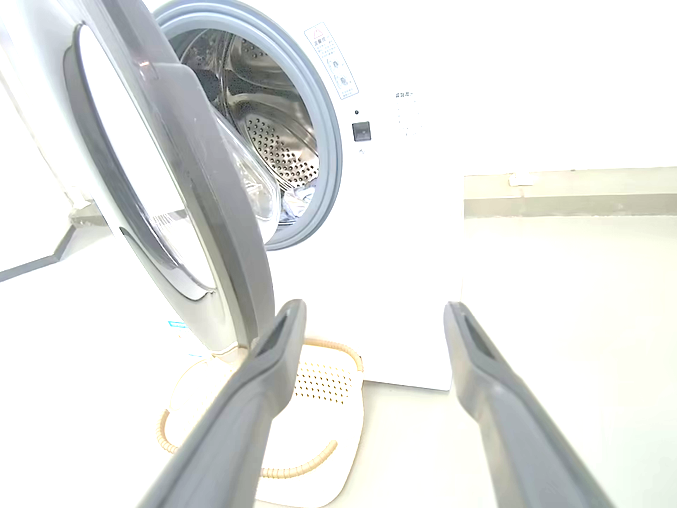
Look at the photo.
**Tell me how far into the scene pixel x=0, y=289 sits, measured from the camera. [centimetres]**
130.4 cm

